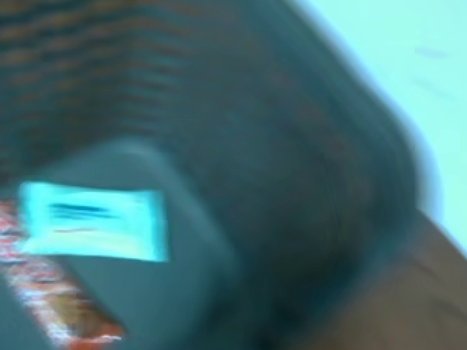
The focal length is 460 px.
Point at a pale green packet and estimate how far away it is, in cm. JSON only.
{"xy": [82, 220], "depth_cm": 46.6}
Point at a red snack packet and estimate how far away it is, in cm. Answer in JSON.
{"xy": [82, 330], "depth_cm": 42.0}
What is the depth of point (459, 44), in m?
0.513
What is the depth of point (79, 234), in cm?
45.9
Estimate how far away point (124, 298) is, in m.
0.450
